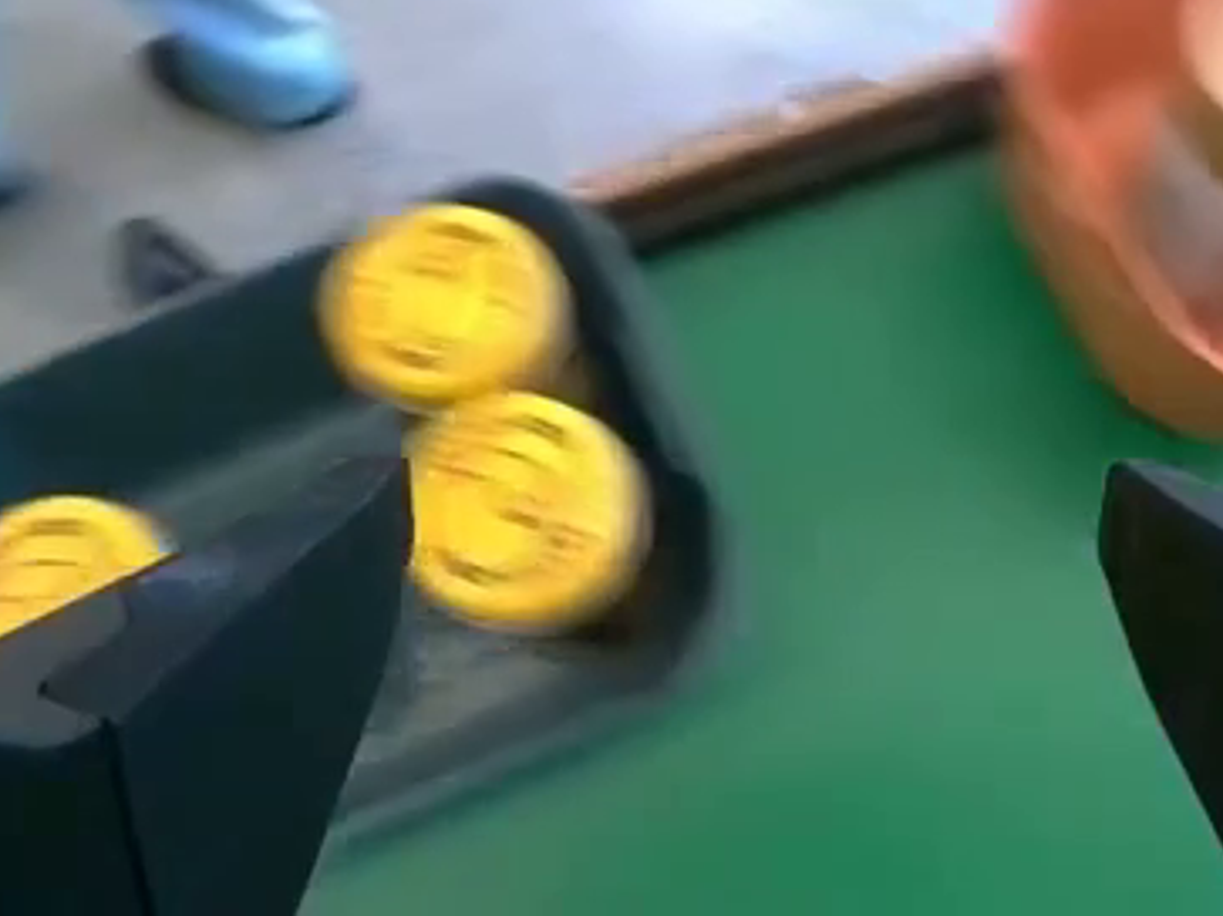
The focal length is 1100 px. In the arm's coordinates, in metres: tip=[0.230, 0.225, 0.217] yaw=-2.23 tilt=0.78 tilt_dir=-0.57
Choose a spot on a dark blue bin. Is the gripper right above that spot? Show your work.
Dark blue bin: at (11, 432)
Where the gripper would land: (733, 716)
Error right in the picture ≈ -0.197 m
Error up in the picture ≈ 0.069 m
Picture right, in the arm's axes = (cos(yaw), sin(yaw)) = (cos(-2.23), sin(-2.23)) = (-0.612, -0.790)
Picture up, in the arm's axes = (-sin(yaw), cos(yaw)) = (0.790, -0.612)
Move = error right × picture right + error up × picture up = -0.197 × (-0.612, -0.790) + 0.069 × (0.790, -0.612) = (0.175, 0.113) m
New position = tip + move = (0.230, 0.225) + (0.175, 0.113) = (0.405, 0.338) m
Length of the move = √(0.175² + 0.113²) = 0.208 m
Lined up (within 0.02 m)? 0.208 ≥ 0.02, so no
